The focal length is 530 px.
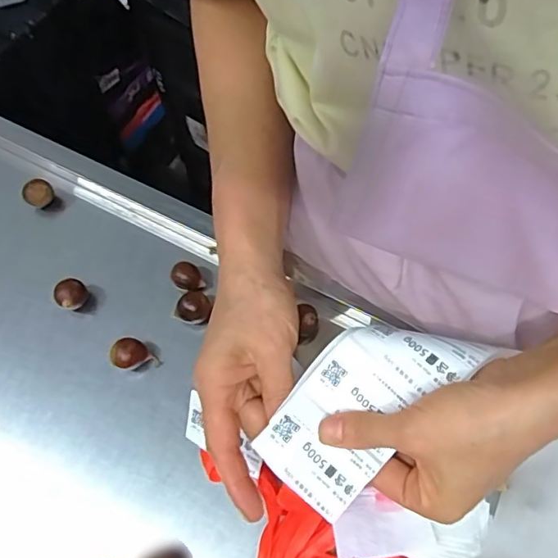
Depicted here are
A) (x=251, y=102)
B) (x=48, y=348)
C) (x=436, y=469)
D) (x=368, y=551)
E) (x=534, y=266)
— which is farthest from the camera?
(x=48, y=348)

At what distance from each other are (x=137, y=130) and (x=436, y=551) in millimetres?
1199

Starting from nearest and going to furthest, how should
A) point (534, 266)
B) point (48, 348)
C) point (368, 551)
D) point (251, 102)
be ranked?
1. point (534, 266)
2. point (368, 551)
3. point (251, 102)
4. point (48, 348)

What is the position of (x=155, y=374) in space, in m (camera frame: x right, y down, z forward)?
(-0.090, 0.071, 0.389)

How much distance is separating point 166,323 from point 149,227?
9.3 centimetres

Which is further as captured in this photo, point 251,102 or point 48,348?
point 48,348

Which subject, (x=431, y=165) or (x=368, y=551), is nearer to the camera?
(x=431, y=165)

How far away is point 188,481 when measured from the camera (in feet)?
1.16

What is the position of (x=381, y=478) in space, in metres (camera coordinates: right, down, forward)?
(0.056, 0.108, 0.277)

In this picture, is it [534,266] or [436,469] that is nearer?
[534,266]

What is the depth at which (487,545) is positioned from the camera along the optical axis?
305 mm

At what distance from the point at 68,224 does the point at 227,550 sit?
0.940 ft

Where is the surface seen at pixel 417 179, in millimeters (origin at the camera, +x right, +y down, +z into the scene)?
(54, -38, 201)

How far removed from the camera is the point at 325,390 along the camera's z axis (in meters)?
0.29

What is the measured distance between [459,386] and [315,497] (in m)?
0.10

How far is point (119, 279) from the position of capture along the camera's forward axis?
42.2cm

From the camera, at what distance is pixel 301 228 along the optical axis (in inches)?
14.46

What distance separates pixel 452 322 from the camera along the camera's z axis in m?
0.31

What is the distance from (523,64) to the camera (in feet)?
0.54

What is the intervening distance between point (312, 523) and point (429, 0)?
0.27 meters

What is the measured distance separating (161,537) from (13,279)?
233 millimetres

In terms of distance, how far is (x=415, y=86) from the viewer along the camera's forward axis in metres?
0.17

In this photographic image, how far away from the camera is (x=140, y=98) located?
1.26 meters
